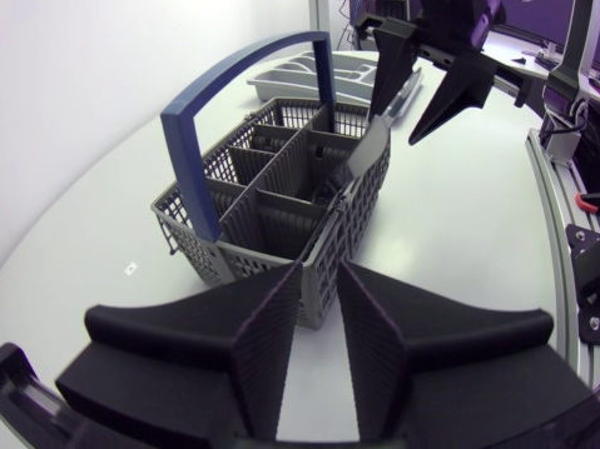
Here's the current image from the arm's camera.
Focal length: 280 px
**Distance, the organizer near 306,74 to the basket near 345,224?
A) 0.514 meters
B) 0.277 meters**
A

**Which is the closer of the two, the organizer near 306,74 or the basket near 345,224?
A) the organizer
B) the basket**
B

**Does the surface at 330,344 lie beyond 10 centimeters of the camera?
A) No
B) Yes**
B

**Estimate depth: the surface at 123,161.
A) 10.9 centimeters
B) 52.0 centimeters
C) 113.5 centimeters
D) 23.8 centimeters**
B

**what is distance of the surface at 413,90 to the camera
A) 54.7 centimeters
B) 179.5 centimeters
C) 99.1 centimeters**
A

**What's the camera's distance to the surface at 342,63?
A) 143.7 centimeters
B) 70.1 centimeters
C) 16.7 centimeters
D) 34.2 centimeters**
B

